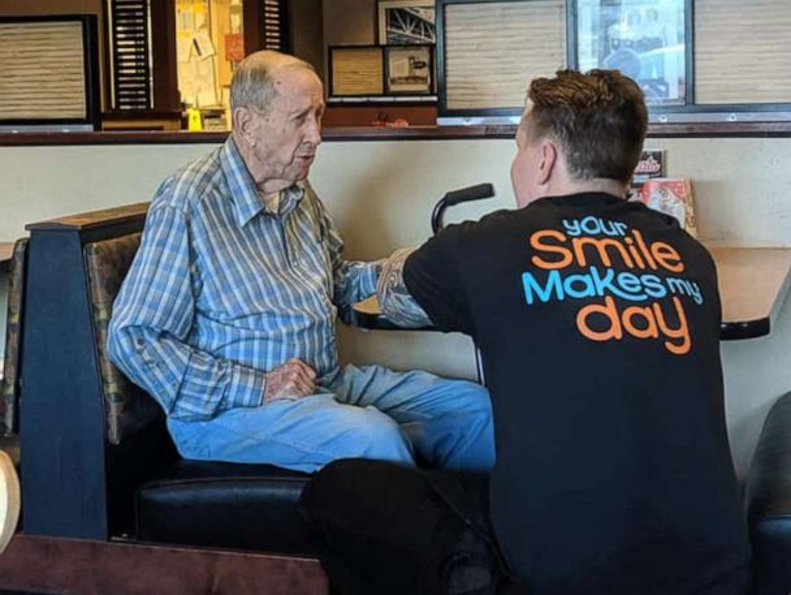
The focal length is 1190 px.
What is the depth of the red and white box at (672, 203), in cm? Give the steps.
Edge pixels: (687, 179), (687, 232)
Physical size ≈ 12.4 cm
Size in the image = 232 - 179 = 53 px
Depth = focal length · physical size / size in the image = 1190 · 12.4 / 53 = 278.4 cm
